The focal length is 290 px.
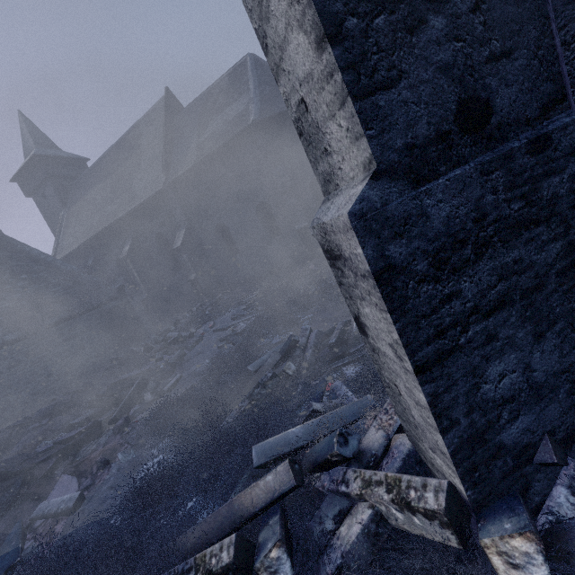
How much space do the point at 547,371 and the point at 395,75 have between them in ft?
5.50

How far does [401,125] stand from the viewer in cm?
124

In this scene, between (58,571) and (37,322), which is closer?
(58,571)

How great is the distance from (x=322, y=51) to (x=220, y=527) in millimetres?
3200

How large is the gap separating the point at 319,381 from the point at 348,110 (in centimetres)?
365

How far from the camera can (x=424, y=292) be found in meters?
1.33

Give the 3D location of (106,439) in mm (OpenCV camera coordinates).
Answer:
(-3480, 2928, 5527)

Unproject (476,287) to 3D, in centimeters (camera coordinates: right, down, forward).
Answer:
(92, 0, 139)

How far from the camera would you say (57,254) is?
861 inches

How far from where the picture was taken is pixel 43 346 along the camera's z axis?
435 inches

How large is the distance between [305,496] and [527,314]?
2.19 m

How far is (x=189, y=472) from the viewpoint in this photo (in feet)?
10.6

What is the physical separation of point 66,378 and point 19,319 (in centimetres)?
278

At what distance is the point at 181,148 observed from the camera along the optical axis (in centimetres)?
1644

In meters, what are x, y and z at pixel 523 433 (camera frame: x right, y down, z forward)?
(1.27, 0.79, 1.55)

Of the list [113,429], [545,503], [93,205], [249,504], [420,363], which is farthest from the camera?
[93,205]

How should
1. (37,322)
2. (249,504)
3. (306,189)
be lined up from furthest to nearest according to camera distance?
(306,189) > (37,322) > (249,504)

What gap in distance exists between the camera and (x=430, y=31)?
124cm

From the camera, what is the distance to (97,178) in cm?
2145

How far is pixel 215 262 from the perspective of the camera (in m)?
16.9

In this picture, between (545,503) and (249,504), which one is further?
(249,504)

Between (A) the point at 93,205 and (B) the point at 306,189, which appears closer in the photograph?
(B) the point at 306,189

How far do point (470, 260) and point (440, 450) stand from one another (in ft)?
3.35
